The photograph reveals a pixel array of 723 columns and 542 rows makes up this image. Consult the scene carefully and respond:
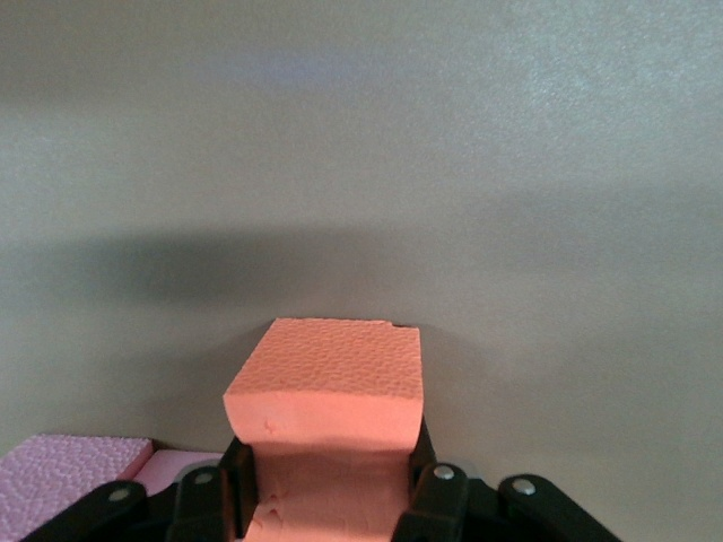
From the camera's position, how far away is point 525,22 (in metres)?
0.15

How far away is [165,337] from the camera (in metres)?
0.19

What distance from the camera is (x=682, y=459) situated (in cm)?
18.4

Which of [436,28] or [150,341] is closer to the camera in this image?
[436,28]

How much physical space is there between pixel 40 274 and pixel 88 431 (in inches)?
3.06

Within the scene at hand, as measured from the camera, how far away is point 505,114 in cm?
15.9

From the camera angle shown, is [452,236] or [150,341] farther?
[150,341]

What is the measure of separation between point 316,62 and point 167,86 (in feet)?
0.19

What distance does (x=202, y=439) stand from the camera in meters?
0.20

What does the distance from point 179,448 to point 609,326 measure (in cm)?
19.8

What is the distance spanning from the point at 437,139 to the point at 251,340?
0.11 metres

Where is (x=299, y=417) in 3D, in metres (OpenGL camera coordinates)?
(-0.018, -0.041, -0.124)

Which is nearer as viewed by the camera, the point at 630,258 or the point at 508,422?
the point at 630,258

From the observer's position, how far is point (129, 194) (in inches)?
6.98

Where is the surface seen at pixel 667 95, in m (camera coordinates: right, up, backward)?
(0.107, 0.063, -0.153)

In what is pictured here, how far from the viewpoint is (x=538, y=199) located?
165 mm

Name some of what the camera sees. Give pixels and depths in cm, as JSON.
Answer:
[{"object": "orange block", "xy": [329, 417], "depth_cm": 12.3}]

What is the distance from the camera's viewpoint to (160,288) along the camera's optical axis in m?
0.19
